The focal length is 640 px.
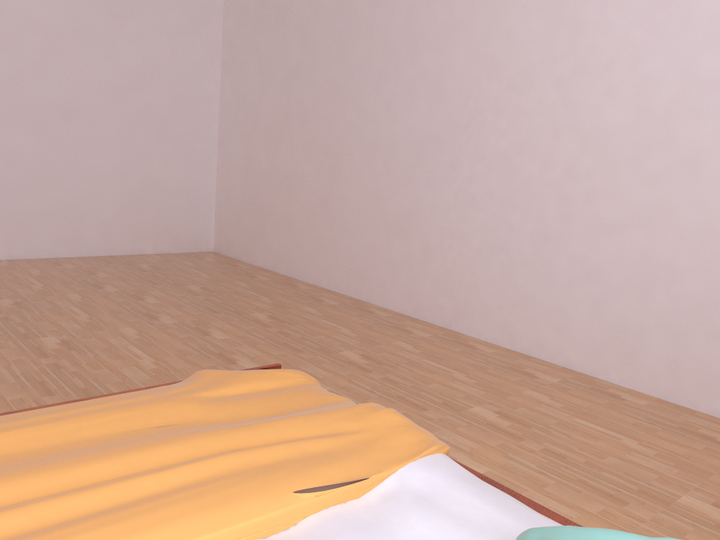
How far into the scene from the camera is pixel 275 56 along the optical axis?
492cm

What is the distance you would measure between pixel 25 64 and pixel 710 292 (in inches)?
179

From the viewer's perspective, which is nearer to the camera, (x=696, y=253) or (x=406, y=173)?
(x=696, y=253)

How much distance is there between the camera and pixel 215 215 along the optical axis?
5.74 meters

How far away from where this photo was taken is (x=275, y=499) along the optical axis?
114cm

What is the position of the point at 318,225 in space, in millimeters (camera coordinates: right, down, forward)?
(-300, -323, 4631)

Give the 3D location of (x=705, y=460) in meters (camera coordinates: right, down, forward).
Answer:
(1.21, 0.67, 2.24)

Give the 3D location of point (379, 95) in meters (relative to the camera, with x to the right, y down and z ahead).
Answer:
(0.13, -1.11, 4.08)

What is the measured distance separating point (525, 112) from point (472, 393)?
1497 millimetres

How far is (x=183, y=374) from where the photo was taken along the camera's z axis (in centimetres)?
267

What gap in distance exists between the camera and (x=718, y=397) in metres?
2.66

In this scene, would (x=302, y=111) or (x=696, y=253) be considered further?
(x=302, y=111)

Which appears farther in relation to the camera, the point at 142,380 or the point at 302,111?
the point at 302,111

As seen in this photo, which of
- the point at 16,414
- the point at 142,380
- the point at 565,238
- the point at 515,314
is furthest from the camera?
the point at 515,314

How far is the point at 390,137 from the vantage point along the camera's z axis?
4032mm

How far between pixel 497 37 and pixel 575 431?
6.84ft

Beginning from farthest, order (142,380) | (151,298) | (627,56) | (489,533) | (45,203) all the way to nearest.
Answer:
(45,203) > (151,298) > (627,56) > (142,380) > (489,533)

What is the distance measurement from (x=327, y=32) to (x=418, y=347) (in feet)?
7.80

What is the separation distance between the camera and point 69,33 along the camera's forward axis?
470cm

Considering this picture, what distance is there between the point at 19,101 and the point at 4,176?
54 centimetres

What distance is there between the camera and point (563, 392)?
111 inches

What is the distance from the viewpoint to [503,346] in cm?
347

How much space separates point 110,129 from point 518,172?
10.8 ft
